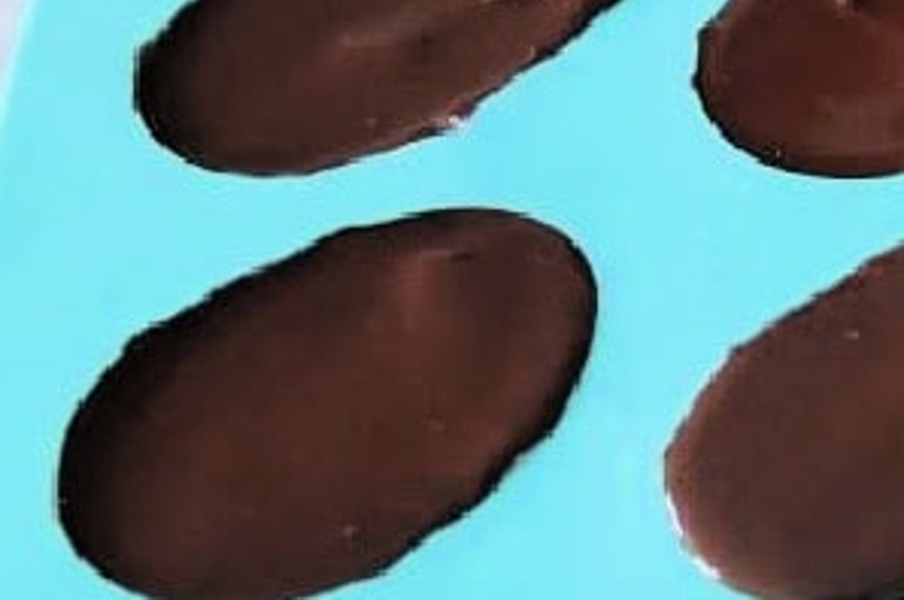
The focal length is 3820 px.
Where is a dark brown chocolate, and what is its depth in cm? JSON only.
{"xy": [326, 410], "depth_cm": 47.6}
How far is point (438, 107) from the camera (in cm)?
50.7
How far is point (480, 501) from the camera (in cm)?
46.7
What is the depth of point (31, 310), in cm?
48.6
